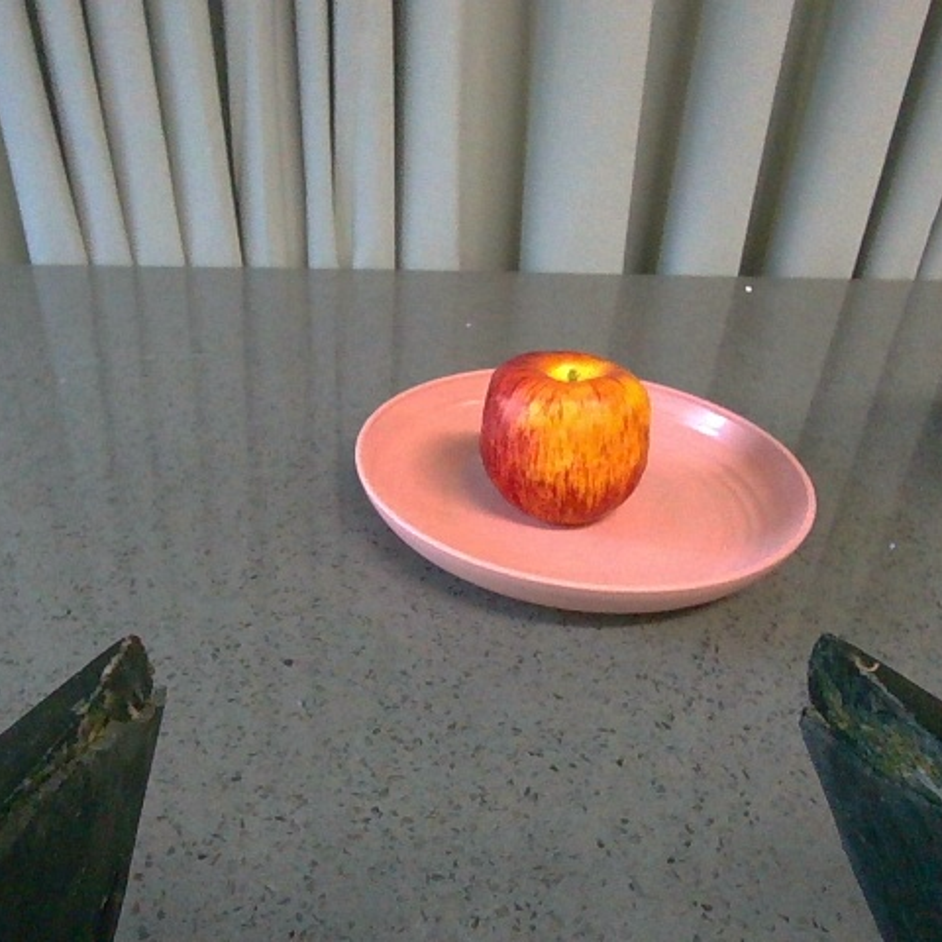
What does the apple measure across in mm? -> Around 66 millimeters.
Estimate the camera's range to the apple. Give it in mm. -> Around 299 millimeters.
